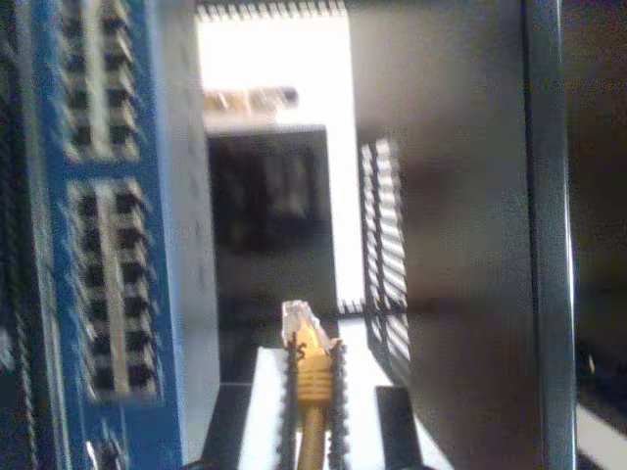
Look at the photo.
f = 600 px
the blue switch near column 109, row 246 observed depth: 9.2 inches
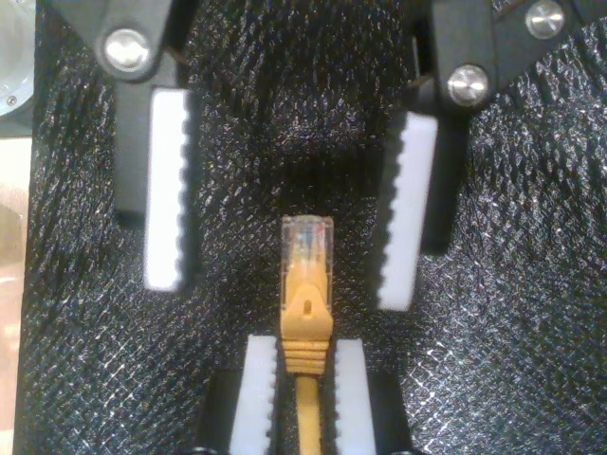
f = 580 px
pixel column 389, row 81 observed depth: 15.0 inches
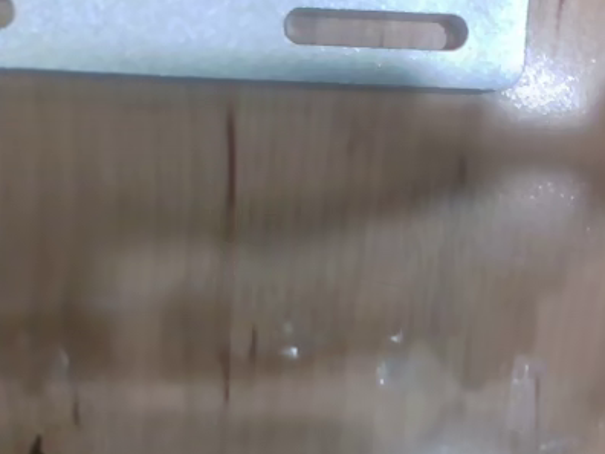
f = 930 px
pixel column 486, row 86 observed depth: 6.5 inches
